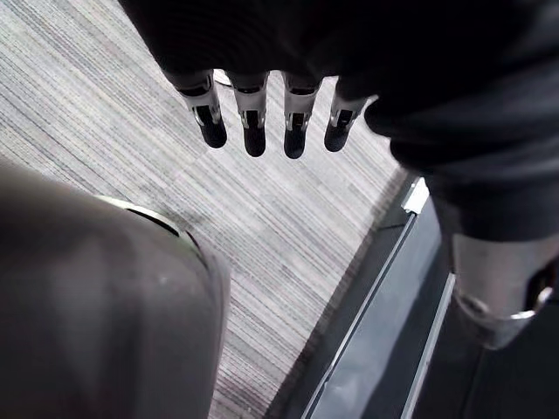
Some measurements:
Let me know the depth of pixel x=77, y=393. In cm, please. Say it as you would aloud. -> twelve centimetres
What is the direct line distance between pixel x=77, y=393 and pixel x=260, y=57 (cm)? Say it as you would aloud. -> sixteen centimetres
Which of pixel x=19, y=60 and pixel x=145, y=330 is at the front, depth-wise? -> pixel x=145, y=330
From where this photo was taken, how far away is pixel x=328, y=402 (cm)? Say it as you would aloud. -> forty-two centimetres
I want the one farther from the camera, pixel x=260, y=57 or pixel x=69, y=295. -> pixel x=69, y=295
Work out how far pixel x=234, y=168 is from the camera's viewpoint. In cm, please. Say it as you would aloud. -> fifty-eight centimetres
